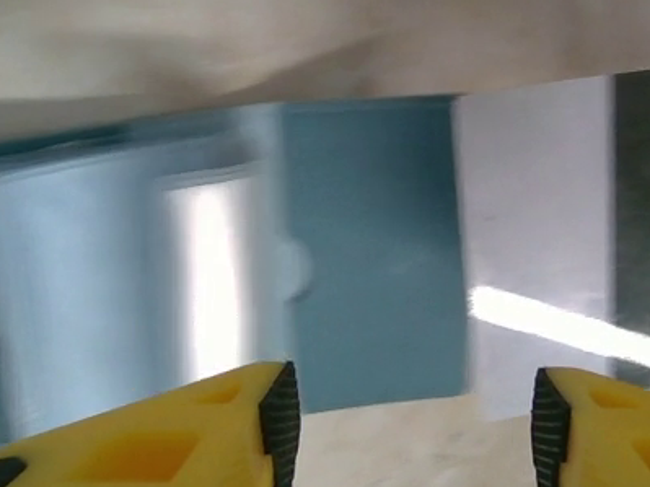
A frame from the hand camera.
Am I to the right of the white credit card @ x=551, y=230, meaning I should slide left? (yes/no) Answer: No.
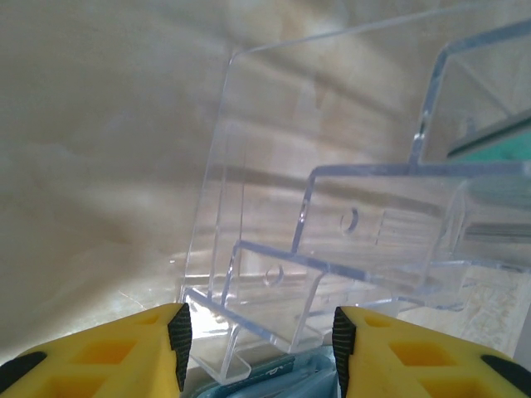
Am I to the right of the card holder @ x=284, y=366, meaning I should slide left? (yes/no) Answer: No.
